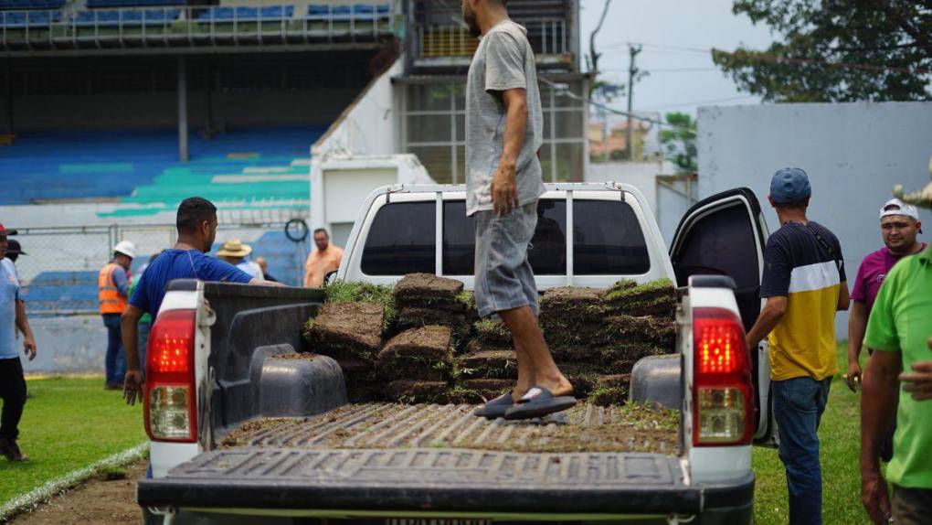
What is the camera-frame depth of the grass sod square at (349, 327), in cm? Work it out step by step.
Edge pixels: (305, 331), (383, 331)
Real span across the view ≈ 38.4 cm
Span in pixels = 383 - 305 = 78 px
Focal length ≈ 1140 px
Depth = focal length × real span / span in pixels = 1140 × 38.4 / 78 = 561.2 cm
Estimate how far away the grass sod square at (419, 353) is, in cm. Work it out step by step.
Edge pixels: (378, 354), (452, 354)
Real span across the view ≈ 36.5 cm
Span in pixels = 452 - 378 = 74 px
Depth = focal length × real span / span in pixels = 1140 × 36.5 / 74 = 562.3 cm
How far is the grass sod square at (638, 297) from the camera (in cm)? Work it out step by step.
Edge pixels: (601, 297), (675, 297)
Real span across the view ≈ 36.7 cm
Span in pixels = 675 - 601 = 74 px
Depth = focal length × real span / span in pixels = 1140 × 36.7 / 74 = 565.4 cm
